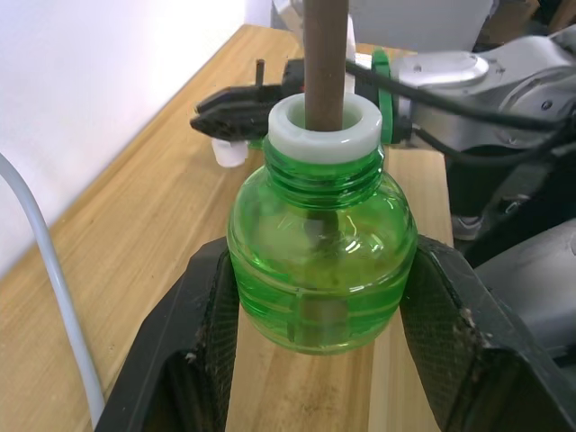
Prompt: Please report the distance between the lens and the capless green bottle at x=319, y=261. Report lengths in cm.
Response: Around 7.0 centimetres.

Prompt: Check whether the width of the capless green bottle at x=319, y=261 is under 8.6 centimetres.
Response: yes

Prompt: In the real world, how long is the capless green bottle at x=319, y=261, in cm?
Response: It's about 5.9 centimetres long.

